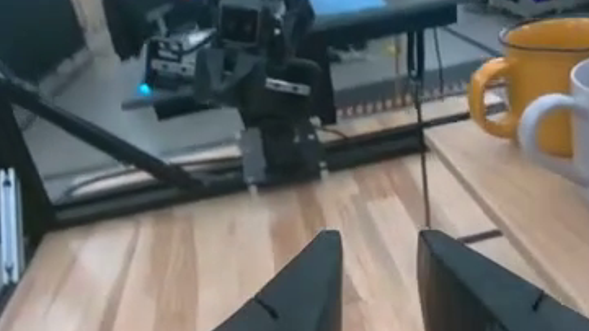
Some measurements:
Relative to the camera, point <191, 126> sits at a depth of 105.7 centimeters.
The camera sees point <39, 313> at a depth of 61.9 centimeters.
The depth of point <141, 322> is 57.4 centimeters.
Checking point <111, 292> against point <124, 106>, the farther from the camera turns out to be point <124, 106>.
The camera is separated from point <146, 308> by 59.2 centimeters.
